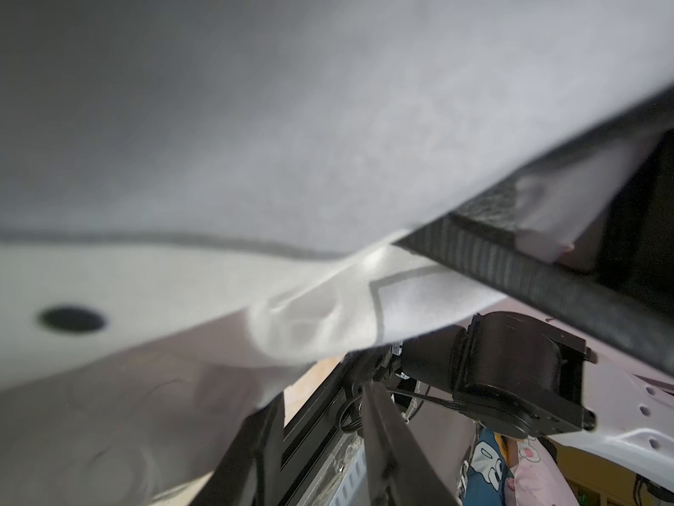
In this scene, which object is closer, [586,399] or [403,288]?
[403,288]

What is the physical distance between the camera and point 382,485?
0.232 ft

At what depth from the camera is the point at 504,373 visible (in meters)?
0.236

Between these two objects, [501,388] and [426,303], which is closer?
[426,303]

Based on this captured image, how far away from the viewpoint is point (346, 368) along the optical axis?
0.263 metres

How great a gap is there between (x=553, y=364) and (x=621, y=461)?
0.074m

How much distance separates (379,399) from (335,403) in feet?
0.607

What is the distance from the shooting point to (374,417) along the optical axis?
7.9cm

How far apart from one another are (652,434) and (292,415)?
25.6 centimetres

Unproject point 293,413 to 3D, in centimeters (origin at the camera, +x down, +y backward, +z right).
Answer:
(11.0, -20.8, -3.3)

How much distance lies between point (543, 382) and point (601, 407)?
41 mm

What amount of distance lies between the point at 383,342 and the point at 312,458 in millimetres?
200

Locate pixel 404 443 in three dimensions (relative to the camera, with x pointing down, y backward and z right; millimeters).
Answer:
(43, -70, 16)

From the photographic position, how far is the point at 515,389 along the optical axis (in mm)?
228

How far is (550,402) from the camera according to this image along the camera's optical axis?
0.224 meters

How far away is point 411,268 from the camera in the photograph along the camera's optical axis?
0.075 meters

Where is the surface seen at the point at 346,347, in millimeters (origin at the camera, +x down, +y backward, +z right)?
(24, -77, 2)

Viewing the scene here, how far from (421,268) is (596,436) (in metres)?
0.250

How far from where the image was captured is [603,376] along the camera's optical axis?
0.239 meters

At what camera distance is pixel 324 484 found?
0.241m
